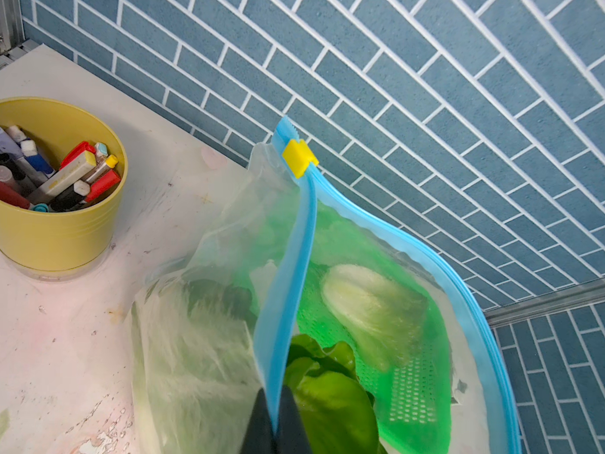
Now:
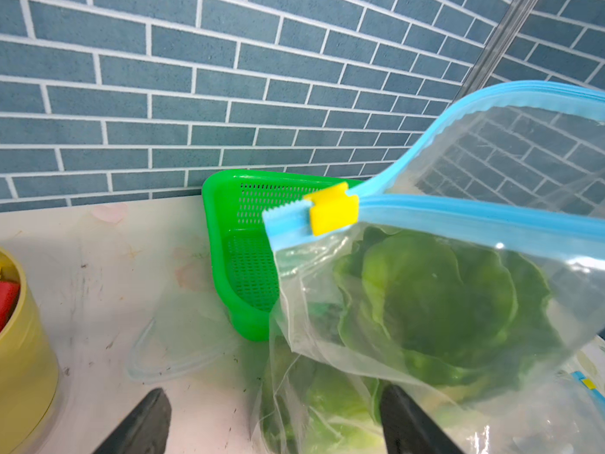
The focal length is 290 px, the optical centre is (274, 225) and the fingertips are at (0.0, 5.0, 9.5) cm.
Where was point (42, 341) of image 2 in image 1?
[112, 218]
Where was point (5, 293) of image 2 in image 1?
[110, 179]
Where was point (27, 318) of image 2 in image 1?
[112, 204]
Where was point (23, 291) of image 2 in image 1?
[120, 186]
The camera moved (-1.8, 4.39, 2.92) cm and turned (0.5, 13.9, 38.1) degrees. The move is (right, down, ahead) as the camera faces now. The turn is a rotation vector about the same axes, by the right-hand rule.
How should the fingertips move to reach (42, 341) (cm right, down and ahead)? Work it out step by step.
In image 1: (112, 218)
Lens distortion: small, but non-square pixels can throw off triangulation
Estimated depth ≈ 21.8 cm
Right of the camera ≈ -17.4 cm
Down from the camera ≈ 8.1 cm
From the fingertips = (right, down, depth) - fingertips = (-17.4, 8.1, 21.8) - (0.0, 5.0, 9.5) = (-17.4, 3.1, 12.3) cm
Between the fingers? no
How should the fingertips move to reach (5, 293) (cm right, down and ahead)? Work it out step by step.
In image 1: (110, 179)
Lens distortion: small, but non-square pixels can throw off triangulation
Estimated depth ≈ 20.4 cm
Right of the camera ≈ -18.9 cm
Down from the camera ≈ 4.4 cm
From the fingertips = (right, down, depth) - fingertips = (-18.9, 4.4, 20.4) - (0.0, 5.0, 9.5) = (-18.9, -0.6, 10.9) cm
Between the fingers? no
